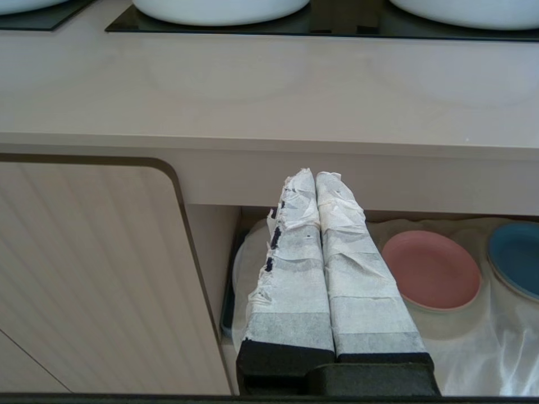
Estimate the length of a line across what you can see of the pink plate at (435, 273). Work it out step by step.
Actual size ≈ 18.6 cm
Edge pixels: (414, 230), (453, 308)
Size in pixels = sqrt((453 - 414)^2 + (308 - 230)^2) = 87 px
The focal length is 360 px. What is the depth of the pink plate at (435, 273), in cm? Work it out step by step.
Depth = focal length * actual size / size in pixels = 360 * 18.6 / 87 = 77.0 cm
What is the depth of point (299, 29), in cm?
56.9
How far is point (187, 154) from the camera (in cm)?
38.2
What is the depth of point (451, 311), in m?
0.688
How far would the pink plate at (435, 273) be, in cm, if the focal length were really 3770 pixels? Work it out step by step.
Depth = focal length * actual size / size in pixels = 3770 * 18.6 / 87 = 806.0 cm
